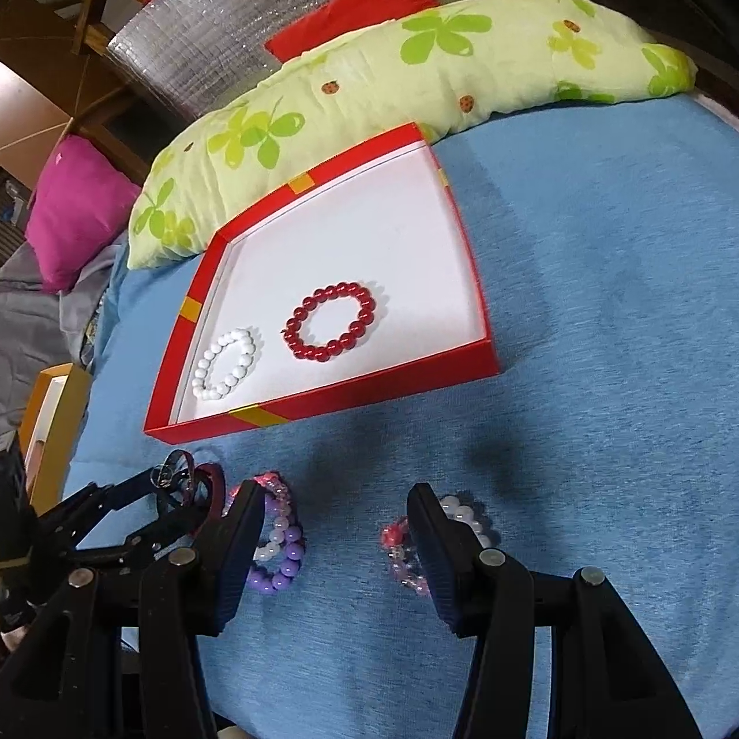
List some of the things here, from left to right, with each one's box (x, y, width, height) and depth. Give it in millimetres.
1. yellow cardboard box: [18, 363, 74, 152]; 489 mm
2. magenta pillow: [25, 135, 116, 158]; 613 mm
3. white bead bracelet: [192, 328, 64, 72]; 279 mm
4. purple bead bracelet: [225, 472, 81, 123]; 176 mm
5. dark red bracelet: [282, 282, 94, 80]; 207 mm
6. white bead bracelet: [440, 495, 53, 54]; 138 mm

